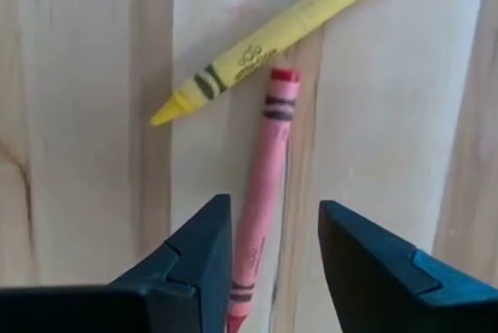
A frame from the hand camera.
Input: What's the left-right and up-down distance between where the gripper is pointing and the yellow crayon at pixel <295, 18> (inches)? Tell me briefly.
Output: 0.1 inches to the right and 2.0 inches up should do it.
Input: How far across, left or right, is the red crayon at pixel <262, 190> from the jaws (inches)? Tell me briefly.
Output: Maybe 0.2 inches to the left.
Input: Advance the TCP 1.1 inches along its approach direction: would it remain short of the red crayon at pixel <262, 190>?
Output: no
